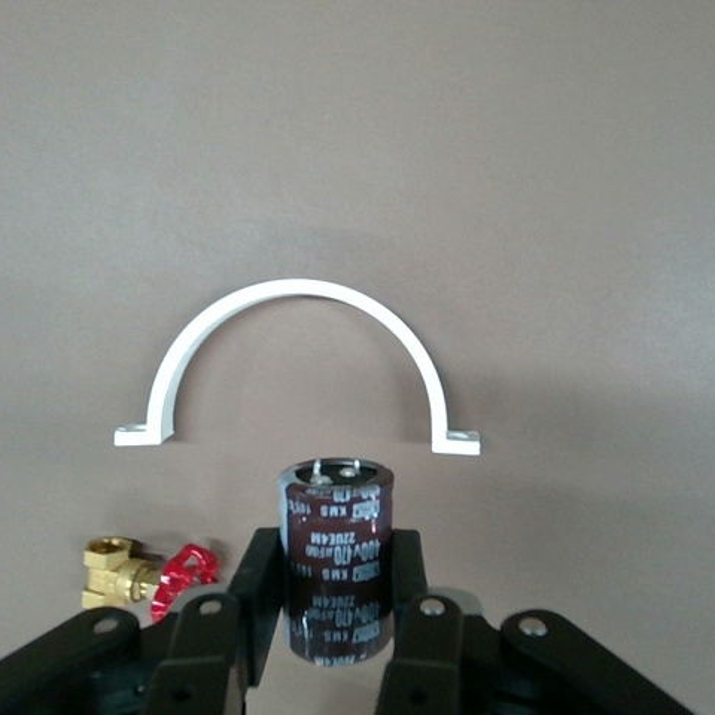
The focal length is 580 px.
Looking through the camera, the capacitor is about 137 millimeters away.
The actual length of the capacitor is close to 52 millimeters.
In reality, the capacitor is 25 millimeters wide.
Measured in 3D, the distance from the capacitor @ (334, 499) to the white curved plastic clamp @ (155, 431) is 204 millimeters.
